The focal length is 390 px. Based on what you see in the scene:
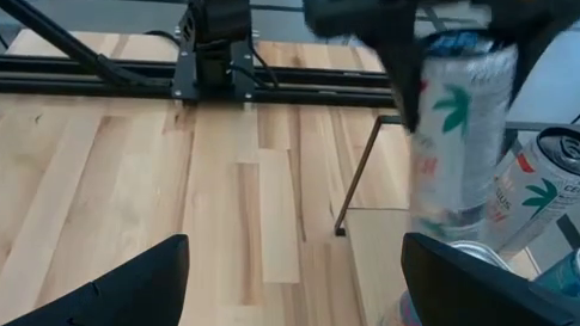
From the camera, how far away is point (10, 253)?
397 mm

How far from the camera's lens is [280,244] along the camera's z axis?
1.485 ft

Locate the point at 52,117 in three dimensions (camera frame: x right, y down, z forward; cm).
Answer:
(-34.7, -6.6, 54.3)

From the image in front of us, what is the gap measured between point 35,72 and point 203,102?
273 millimetres

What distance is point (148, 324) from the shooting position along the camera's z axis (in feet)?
0.244

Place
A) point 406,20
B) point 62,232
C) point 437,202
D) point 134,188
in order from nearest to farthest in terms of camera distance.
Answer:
point 406,20, point 437,202, point 62,232, point 134,188

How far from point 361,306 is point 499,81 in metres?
0.238

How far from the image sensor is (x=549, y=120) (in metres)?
2.185

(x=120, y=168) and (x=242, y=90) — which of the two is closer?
(x=120, y=168)

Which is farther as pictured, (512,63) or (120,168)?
(120,168)

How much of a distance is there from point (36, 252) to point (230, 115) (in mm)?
319

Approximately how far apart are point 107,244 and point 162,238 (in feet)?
0.200

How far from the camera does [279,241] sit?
1.493ft

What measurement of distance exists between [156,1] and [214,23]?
2.333 meters

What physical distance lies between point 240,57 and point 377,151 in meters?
0.261

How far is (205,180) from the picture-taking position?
50.2 cm

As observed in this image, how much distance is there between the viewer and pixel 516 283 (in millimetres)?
76

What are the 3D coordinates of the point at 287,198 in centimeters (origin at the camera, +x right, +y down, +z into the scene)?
(-0.4, 4.7, 50.0)

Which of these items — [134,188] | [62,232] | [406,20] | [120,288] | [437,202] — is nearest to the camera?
[120,288]

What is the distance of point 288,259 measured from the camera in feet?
1.445

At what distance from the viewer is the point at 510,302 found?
0.226ft

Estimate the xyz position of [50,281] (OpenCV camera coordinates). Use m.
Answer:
(-0.251, 0.124, 0.383)

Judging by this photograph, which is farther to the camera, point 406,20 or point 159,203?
point 159,203
